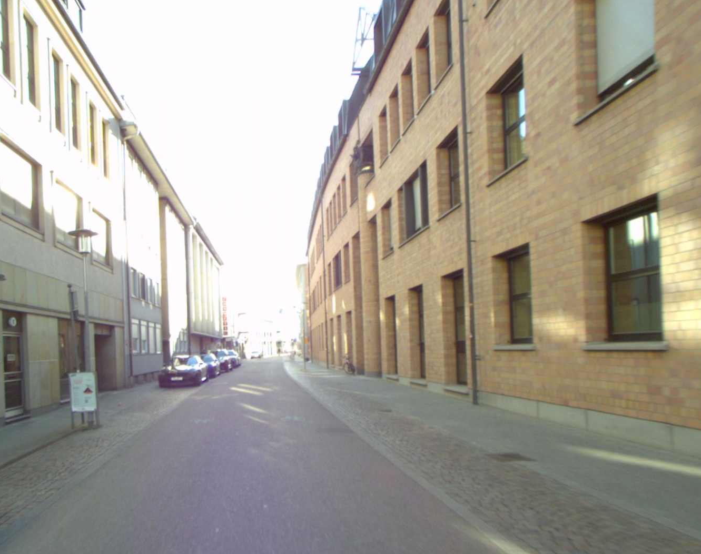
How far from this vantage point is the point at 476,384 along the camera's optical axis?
12525 mm

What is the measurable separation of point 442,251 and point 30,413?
39.9ft

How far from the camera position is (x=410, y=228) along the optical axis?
18.3 meters

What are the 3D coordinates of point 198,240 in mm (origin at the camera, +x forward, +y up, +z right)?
(40670, 3259, -13406)

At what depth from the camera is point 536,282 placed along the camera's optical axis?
1039cm

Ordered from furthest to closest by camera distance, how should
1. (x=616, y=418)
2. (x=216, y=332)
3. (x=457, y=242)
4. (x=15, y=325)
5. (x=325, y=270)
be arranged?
(x=216, y=332) > (x=325, y=270) > (x=457, y=242) > (x=15, y=325) > (x=616, y=418)

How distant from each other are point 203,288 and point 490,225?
3571 cm

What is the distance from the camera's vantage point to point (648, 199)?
25.9ft

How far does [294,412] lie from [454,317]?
5597 millimetres

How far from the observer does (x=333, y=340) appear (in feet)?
111

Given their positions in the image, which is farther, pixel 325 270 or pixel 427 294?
pixel 325 270

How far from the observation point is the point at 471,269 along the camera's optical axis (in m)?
12.8

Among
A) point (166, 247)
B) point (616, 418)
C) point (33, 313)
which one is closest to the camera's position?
point (616, 418)

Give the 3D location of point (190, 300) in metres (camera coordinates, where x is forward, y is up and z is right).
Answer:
(36.26, -1.73, -12.68)

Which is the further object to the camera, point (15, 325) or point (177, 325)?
point (177, 325)

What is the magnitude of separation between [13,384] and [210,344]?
1549 inches

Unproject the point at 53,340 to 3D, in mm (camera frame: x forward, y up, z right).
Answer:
(12213, -1726, -8554)

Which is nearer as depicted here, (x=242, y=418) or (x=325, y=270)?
(x=242, y=418)

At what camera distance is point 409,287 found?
17732 mm

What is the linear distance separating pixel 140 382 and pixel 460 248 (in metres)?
15.6

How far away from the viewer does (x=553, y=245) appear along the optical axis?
986 cm

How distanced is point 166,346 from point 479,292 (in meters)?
22.0

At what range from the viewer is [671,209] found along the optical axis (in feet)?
24.7
